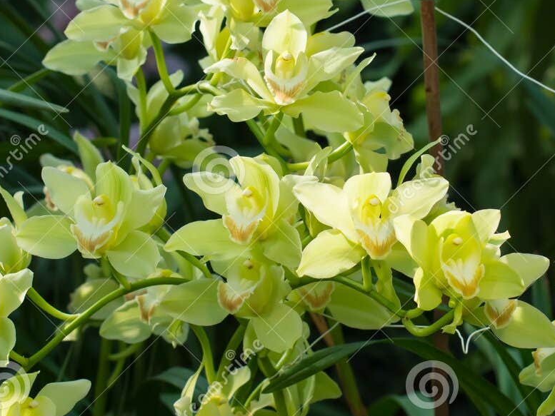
The camera is separated from the green flower stem seen at (x=91, y=312) by 715 millimetres.
A straight line from the white support string seen at (x=546, y=87) to the green flower stem seen at (x=91, y=312) would be 319 millimetres long.
The straight-line distance between the point at (x=233, y=262) and the point at (x=13, y=237) is 108 millimetres.
The camera's distance to the white support string seen at (x=546, y=87) comes out to 915 millimetres.
The distance between the lens and the point at (x=274, y=219) is 729 millimetres.
The camera's distance to the point at (x=13, y=237) comes out to 753 millimetres.
The point at (x=233, y=262) lies at roughly 726 millimetres from the camera.
